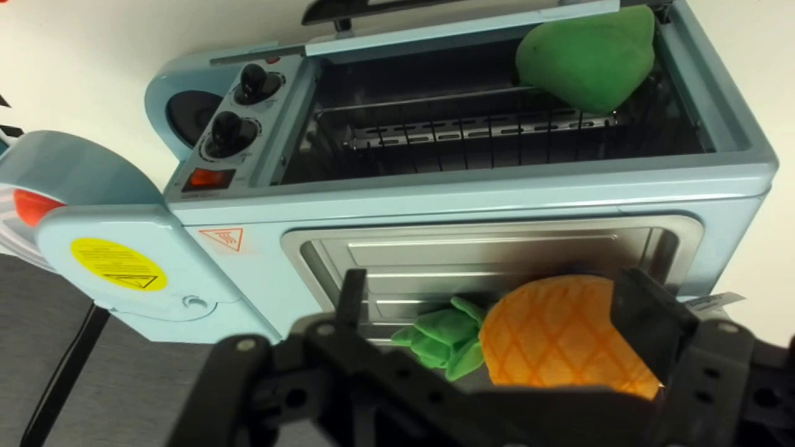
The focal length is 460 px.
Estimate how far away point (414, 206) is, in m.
0.240
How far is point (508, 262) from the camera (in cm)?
27.6
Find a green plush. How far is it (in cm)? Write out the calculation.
Position in the image: (586, 54)
Edge pixels: (520, 78), (653, 53)
Size in pixels = sqrt((653 - 520)^2 + (78 - 53)^2) = 135 px
Real size: about 7.9 cm
Distance = focal length * real size / size in pixels = 460 * 7.9 / 135 = 26.9 cm
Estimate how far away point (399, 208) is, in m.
0.243
